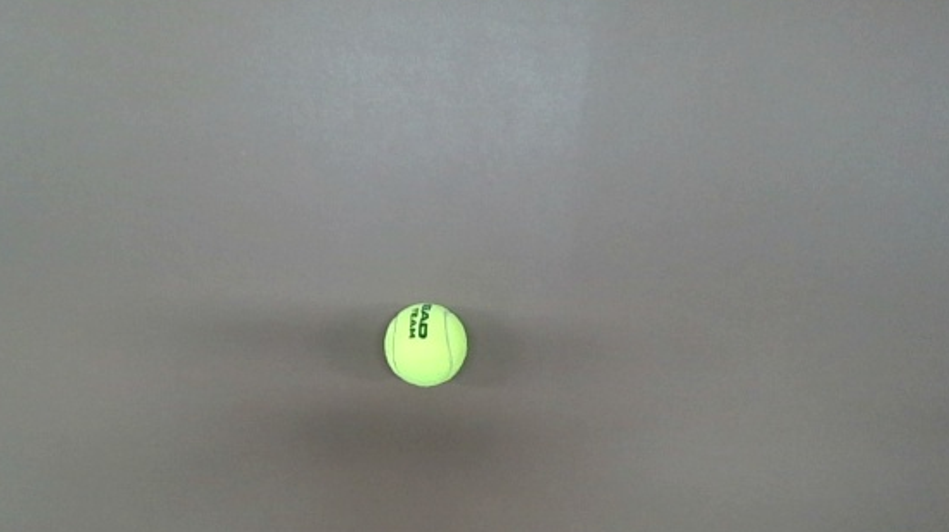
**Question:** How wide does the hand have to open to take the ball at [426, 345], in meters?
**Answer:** 0.065 m wide.

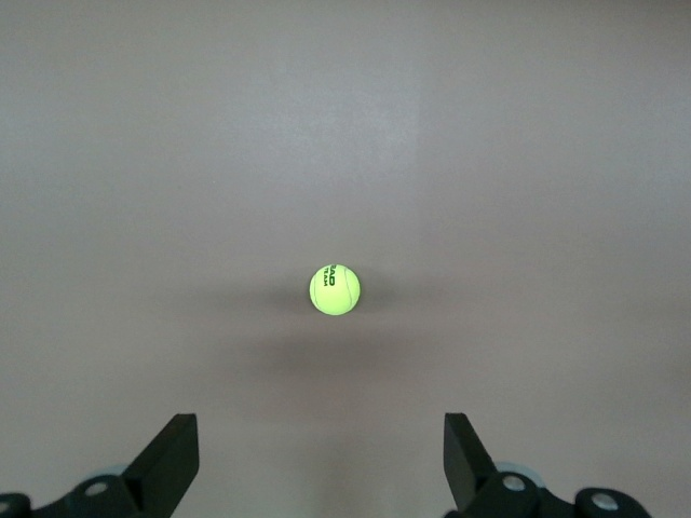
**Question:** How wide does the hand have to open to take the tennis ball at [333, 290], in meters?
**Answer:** 0.065 m wide.

